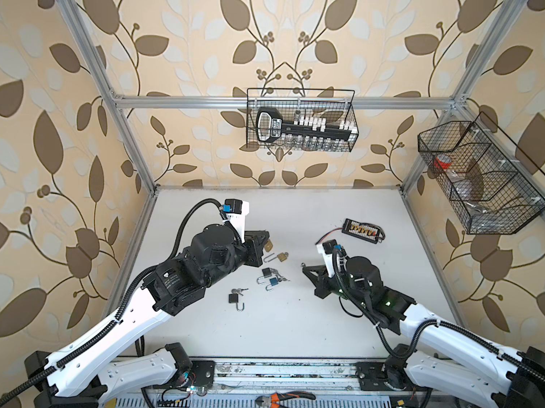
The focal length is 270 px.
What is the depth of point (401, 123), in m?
1.01
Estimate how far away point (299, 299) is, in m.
0.90
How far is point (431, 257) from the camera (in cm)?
104.8
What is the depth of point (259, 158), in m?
1.15
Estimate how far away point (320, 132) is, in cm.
84.0
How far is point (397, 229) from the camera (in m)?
1.08
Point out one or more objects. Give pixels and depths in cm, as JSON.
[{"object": "back wire basket", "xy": [311, 124], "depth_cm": 84.0}, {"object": "black padlock open shackle", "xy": [233, 298], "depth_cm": 89.8}, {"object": "black socket holder rail", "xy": [269, 129], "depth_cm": 87.5}]
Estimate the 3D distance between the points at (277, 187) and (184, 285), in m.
0.87
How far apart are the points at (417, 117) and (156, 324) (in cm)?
108.5
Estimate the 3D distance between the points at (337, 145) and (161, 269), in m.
0.69
